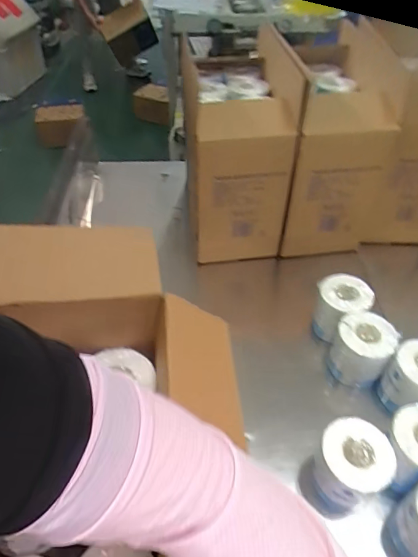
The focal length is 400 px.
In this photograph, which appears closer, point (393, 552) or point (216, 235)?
point (393, 552)

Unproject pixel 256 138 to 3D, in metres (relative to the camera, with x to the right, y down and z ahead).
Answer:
(0.091, -0.269, 0.763)

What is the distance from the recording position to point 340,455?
56.0cm

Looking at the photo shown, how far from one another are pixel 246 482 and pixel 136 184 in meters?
1.13

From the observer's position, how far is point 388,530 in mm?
594

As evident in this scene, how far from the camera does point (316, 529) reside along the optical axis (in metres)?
0.29

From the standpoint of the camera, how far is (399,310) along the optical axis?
103.1 cm

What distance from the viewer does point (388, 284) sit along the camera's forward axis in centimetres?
103.9

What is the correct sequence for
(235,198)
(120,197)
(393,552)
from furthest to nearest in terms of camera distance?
(120,197) > (235,198) > (393,552)

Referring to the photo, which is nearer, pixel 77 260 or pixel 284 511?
pixel 284 511

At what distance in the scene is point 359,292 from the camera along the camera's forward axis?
775 millimetres

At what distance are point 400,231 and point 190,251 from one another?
53.1 centimetres

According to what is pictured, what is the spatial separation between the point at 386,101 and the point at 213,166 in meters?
0.41

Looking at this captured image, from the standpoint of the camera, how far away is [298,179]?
83.2 cm

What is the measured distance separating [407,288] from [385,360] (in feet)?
1.42

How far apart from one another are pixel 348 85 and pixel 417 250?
45.5 centimetres

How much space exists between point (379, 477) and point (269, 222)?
21.83 inches

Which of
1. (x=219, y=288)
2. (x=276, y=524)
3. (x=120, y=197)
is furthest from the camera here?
(x=120, y=197)

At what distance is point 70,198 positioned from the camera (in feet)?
4.72

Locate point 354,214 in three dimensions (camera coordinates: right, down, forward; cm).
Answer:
(34.5, -15.2, 93.7)

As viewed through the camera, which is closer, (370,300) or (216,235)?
(370,300)

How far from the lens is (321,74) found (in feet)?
3.37

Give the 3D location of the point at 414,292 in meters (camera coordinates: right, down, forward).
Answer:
(0.535, 0.038, 1.035)
